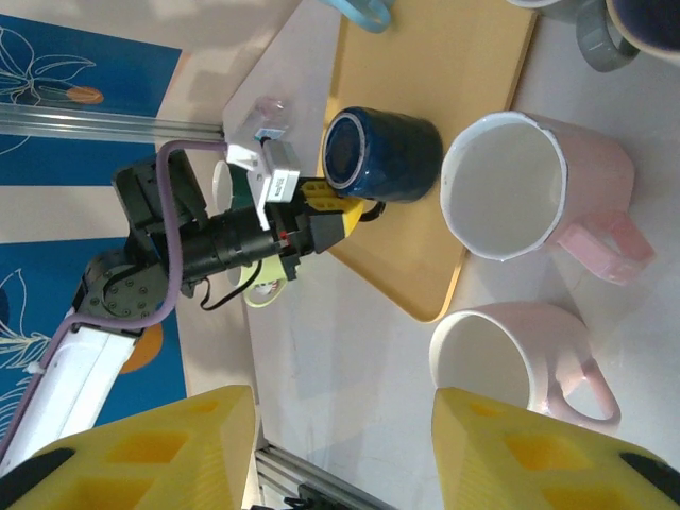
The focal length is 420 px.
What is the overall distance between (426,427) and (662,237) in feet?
0.985

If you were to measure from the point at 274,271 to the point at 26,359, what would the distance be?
0.486m

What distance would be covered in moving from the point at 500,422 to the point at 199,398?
5.7 cm

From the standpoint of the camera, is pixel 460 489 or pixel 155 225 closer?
pixel 460 489

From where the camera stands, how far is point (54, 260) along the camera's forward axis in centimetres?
77.4

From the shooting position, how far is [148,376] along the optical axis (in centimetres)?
82.2

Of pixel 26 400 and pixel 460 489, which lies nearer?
pixel 460 489

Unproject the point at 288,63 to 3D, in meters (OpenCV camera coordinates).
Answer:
(-0.077, -0.300, 0.651)

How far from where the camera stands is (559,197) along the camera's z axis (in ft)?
1.041

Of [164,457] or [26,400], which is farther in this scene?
[26,400]

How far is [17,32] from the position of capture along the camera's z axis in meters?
0.594

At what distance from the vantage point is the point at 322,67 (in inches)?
22.51

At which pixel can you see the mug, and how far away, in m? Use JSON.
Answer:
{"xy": [388, 154], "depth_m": 0.372}

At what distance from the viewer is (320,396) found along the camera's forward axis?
652 mm

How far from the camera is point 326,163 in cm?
41.0

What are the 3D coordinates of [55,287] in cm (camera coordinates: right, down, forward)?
(-52.4, 6.0, 76.8)

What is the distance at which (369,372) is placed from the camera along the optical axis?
1.768 ft

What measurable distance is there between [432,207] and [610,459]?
37.4 centimetres
